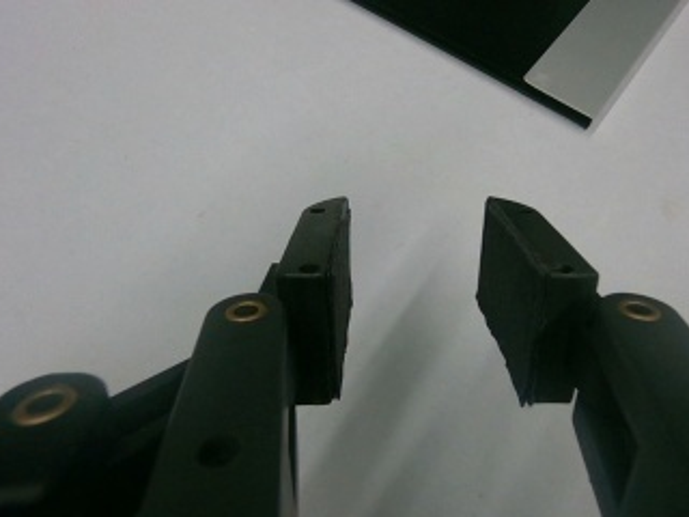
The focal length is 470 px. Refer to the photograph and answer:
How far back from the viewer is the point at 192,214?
0.502 ft

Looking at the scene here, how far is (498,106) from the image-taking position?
0.166 meters

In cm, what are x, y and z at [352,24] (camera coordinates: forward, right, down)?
(18.7, 0.3, -9.4)

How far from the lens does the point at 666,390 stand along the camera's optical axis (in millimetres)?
54

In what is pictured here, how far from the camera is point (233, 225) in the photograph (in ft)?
0.493

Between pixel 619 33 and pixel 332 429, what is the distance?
0.185 m

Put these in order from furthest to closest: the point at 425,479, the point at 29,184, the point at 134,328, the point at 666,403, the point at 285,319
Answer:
the point at 29,184
the point at 134,328
the point at 425,479
the point at 285,319
the point at 666,403

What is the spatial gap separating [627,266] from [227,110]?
0.473 feet

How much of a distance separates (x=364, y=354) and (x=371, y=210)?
0.047m

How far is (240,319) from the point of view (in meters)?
0.075

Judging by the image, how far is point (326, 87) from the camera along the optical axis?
173 millimetres

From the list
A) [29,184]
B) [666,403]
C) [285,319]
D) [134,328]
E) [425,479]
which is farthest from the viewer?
[29,184]

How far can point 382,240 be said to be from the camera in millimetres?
145

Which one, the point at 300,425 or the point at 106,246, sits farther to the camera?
the point at 106,246

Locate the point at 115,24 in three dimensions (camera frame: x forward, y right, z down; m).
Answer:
(0.193, -0.090, -0.093)

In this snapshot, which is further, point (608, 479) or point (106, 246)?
point (106, 246)

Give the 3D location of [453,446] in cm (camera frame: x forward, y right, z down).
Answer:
(11.8, 2.8, 4.9)

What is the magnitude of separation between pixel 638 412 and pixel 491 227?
4.9 centimetres

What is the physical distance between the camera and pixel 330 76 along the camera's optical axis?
176 mm

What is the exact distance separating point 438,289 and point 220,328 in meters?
0.079

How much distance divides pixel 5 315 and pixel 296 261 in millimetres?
107

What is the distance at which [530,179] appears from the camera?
5.97 inches
